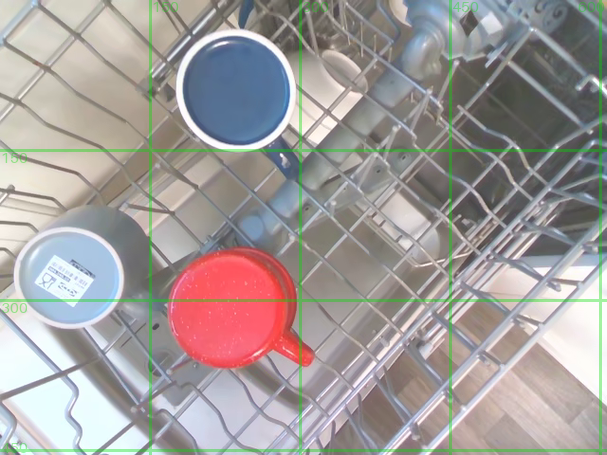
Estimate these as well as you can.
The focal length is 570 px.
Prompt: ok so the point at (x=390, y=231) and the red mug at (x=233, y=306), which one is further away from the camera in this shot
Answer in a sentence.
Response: In terms of distance to the camera, between the point at (x=390, y=231) and the red mug at (x=233, y=306) the larger belongs to the point at (x=390, y=231).

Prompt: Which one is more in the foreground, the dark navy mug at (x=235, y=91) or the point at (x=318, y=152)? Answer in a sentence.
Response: From the camera's viewpoint, the closer of the dark navy mug at (x=235, y=91) and the point at (x=318, y=152) is the dark navy mug at (x=235, y=91).

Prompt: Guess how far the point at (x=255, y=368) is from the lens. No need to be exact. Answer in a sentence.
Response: Along the camera's viewing axis, the point at (x=255, y=368) is 79 cm out.

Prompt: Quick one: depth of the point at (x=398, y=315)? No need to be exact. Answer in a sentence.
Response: The camera sees the point at (x=398, y=315) at a depth of 79 cm.

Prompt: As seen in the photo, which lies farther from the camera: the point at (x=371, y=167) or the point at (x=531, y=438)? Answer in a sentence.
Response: Of the point at (x=371, y=167) and the point at (x=531, y=438), the more remote from the camera is the point at (x=531, y=438).

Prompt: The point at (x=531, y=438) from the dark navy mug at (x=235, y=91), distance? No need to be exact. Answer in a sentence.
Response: The dark navy mug at (x=235, y=91) lies at a distance from the point at (x=531, y=438) of about 101 cm.

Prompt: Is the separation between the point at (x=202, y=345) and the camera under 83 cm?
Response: Yes.

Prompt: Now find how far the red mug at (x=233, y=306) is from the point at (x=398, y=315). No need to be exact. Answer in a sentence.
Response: Taking depth into account, the point at (x=398, y=315) and the red mug at (x=233, y=306) are 44 cm apart.

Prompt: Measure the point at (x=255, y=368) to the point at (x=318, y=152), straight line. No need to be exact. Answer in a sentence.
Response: The direct distance between the point at (x=255, y=368) and the point at (x=318, y=152) works out to 40 cm.

